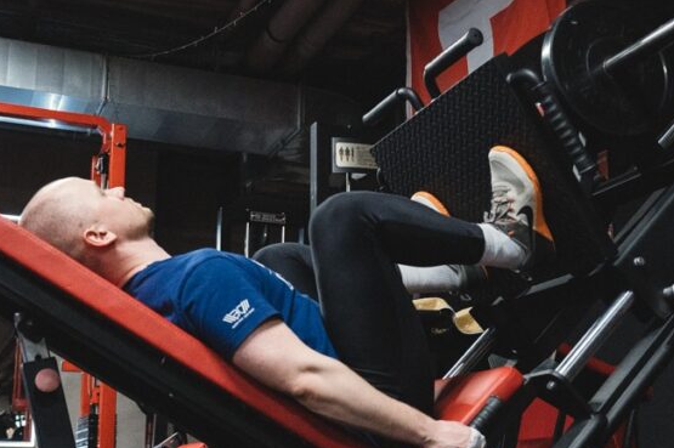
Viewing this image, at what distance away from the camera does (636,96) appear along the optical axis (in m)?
2.10

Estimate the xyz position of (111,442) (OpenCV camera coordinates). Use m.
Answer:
(-1.30, 1.26, 5.04)

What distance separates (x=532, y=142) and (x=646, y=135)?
478mm

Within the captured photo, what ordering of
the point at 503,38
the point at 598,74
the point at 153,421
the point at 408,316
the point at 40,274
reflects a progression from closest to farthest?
the point at 40,274
the point at 408,316
the point at 598,74
the point at 503,38
the point at 153,421

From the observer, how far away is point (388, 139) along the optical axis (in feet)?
7.22

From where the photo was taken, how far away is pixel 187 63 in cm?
647

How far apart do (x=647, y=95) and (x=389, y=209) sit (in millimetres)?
845

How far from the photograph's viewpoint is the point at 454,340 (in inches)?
96.9

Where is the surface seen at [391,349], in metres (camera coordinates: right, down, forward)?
(0.10, 0.23, 1.63)

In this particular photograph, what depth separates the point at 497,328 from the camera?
2.07 m

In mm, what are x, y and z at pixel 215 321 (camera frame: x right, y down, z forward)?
(-203, 164, 1483)

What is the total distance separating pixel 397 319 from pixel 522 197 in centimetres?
39

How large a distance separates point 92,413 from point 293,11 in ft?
8.90

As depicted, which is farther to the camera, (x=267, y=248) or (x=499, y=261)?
(x=267, y=248)

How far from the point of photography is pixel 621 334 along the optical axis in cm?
460

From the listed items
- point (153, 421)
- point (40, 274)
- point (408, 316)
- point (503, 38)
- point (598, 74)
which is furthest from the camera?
point (153, 421)

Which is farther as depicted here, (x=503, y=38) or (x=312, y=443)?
(x=503, y=38)

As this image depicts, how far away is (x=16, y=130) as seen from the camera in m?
6.74

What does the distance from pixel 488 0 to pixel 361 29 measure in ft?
5.85

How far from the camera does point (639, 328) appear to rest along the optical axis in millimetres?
4446

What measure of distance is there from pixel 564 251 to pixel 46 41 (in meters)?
5.25

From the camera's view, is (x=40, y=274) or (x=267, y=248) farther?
(x=267, y=248)

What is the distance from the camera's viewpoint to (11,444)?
5836 millimetres
